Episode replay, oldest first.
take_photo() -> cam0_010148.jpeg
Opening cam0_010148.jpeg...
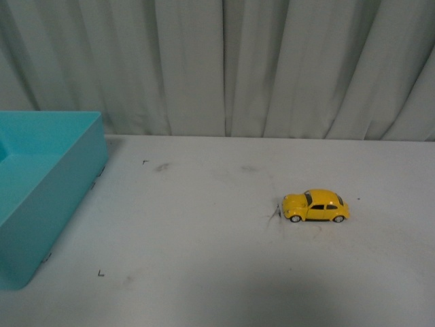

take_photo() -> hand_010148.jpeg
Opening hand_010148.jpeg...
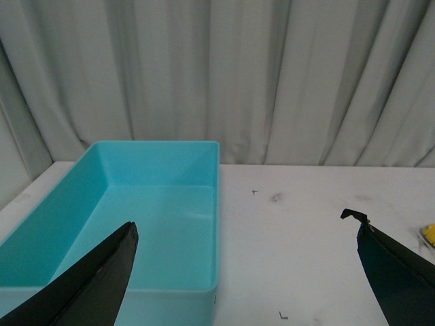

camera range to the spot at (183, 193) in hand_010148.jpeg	54.3 cm
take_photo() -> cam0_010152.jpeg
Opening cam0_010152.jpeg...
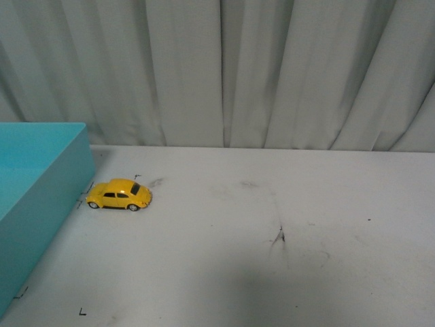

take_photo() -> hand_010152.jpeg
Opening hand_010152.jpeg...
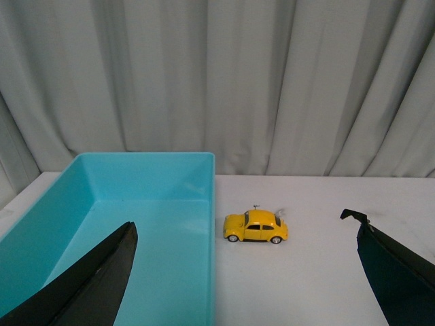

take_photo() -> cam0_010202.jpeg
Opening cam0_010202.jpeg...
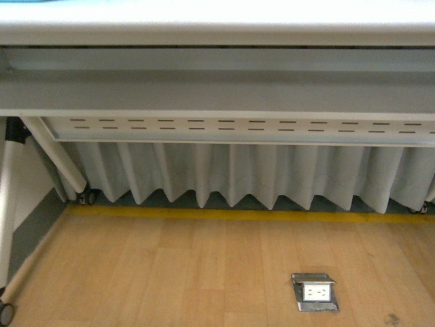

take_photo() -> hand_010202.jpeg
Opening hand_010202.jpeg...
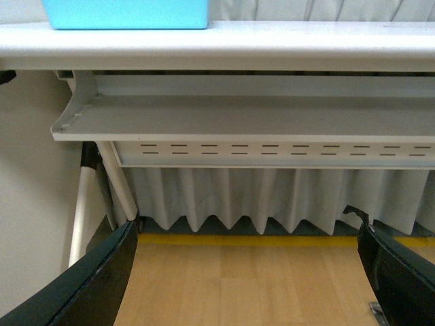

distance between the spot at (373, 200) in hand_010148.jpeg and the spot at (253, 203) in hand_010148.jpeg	24.4 cm
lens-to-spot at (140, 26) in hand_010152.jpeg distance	42.4 cm
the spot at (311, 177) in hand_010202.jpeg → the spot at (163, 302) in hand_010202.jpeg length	63.2 cm
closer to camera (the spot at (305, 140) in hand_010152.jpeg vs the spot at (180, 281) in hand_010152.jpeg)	the spot at (180, 281) in hand_010152.jpeg
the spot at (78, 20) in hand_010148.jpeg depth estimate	42.3 cm
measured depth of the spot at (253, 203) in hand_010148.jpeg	52.3 cm
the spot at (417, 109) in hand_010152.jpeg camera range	49.2 cm
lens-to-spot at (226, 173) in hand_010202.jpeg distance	90.4 cm
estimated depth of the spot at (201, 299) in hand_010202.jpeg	75.8 cm
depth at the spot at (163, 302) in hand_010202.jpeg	75.7 cm
